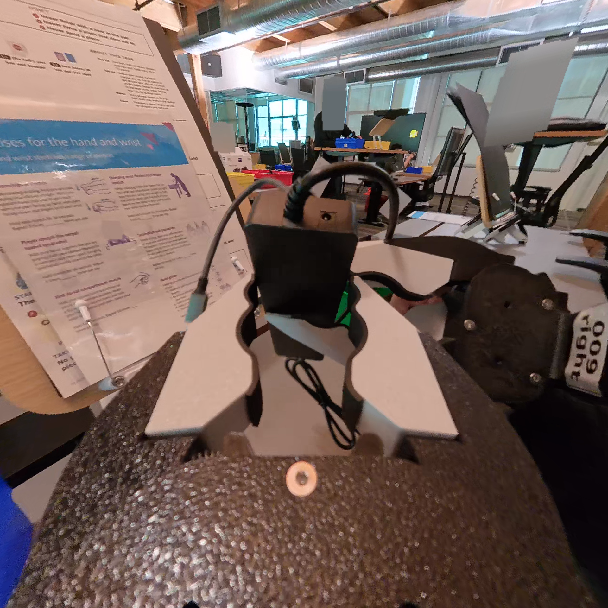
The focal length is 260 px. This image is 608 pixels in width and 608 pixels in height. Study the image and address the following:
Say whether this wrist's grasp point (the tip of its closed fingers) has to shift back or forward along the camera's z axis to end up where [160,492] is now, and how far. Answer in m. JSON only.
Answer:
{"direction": "back", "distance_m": 0.105}

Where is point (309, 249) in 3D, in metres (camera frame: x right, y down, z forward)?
(0.002, -0.023, 0.108)

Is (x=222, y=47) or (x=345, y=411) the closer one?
(x=345, y=411)

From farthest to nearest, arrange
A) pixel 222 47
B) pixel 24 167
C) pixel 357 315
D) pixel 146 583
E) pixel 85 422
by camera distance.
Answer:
pixel 222 47 > pixel 85 422 > pixel 24 167 > pixel 357 315 > pixel 146 583

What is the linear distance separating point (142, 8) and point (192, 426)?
7.360 m

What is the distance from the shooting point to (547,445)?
0.211m

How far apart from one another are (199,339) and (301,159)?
15.083 feet

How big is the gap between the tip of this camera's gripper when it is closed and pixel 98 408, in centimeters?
39.5

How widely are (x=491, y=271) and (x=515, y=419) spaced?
0.516ft

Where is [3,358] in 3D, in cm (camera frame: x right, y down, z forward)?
(-27.5, 5.0, 23.3)

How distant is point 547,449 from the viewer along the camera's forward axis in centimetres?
21.1

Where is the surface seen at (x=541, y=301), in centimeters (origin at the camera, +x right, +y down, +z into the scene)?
(12.8, -0.1, 13.8)

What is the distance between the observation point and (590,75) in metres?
4.499

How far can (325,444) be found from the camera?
328mm

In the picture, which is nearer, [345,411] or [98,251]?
[345,411]

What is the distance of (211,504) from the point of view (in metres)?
0.047

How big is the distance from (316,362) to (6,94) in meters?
0.486

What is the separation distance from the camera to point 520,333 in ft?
0.449

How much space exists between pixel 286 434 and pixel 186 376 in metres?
0.303

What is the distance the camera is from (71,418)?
1.149 feet

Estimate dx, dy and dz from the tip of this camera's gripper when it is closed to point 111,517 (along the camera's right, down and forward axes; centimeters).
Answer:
(-3.5, 5.4, -10.6)

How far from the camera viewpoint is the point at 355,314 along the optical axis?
105 mm

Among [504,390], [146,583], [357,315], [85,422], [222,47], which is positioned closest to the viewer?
[146,583]

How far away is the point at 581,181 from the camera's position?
4356 mm

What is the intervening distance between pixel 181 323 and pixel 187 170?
0.216 meters

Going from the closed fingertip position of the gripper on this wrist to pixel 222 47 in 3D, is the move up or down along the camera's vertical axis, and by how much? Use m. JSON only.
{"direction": "up", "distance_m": 4.535}

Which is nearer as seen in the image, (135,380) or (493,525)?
(493,525)
